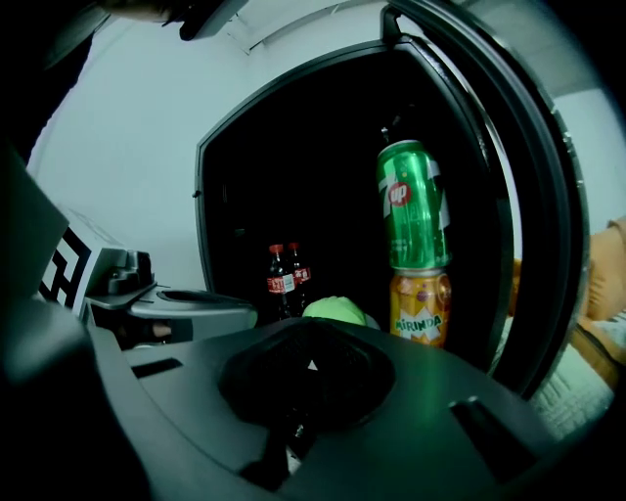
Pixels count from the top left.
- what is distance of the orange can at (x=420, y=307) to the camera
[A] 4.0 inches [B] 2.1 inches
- A
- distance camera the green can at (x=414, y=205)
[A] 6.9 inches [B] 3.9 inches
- B
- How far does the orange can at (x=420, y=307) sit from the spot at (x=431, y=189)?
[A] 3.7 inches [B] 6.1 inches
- A
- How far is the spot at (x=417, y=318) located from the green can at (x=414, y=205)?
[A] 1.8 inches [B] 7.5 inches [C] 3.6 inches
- C
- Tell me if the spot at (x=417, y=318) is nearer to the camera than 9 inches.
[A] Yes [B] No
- A
